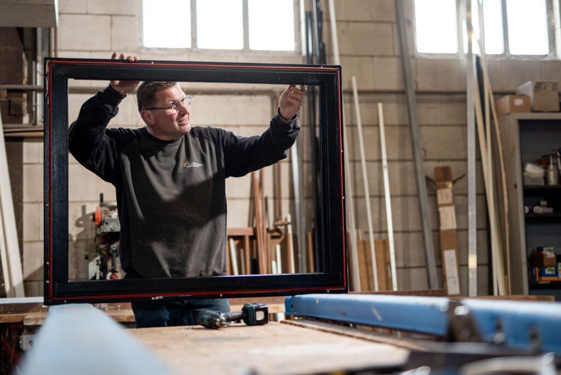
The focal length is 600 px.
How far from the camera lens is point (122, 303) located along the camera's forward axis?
11.4 ft

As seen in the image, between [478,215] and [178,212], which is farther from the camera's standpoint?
[478,215]

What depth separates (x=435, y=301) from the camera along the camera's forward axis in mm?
1152

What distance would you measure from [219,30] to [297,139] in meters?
1.10

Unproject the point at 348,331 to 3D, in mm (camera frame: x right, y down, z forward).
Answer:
(159, 337, 1398)

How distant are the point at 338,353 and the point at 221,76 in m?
1.09

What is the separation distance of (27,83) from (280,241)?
7.22 feet

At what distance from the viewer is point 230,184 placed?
451 cm

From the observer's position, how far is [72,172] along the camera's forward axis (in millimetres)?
4336

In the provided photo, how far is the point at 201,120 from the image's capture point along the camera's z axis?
4559 mm

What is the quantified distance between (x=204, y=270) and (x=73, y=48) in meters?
3.11

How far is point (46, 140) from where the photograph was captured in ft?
5.63

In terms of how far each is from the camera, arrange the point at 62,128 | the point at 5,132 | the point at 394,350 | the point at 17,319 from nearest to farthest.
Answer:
the point at 394,350
the point at 62,128
the point at 17,319
the point at 5,132

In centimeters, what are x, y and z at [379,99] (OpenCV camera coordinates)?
(79, -71, 477)

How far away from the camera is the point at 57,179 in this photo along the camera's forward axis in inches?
67.4

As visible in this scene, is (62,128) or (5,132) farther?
(5,132)

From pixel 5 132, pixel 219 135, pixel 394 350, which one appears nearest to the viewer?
pixel 394 350

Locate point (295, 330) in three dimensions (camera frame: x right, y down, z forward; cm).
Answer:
(4, 36, 149)

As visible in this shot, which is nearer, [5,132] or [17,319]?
[17,319]

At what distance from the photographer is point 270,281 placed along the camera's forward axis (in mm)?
1828

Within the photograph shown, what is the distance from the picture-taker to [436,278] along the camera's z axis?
4516 mm

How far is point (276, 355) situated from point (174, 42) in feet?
13.1

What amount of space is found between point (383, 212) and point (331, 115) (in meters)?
2.84
